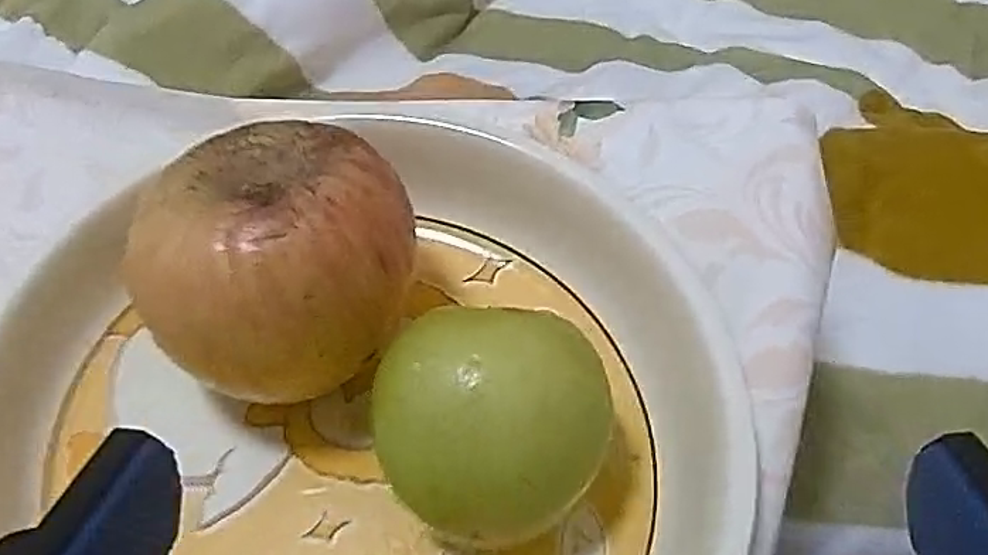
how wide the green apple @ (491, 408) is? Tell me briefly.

Just about 0.051 metres.

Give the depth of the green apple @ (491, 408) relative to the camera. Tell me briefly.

0.173 metres, roughly.

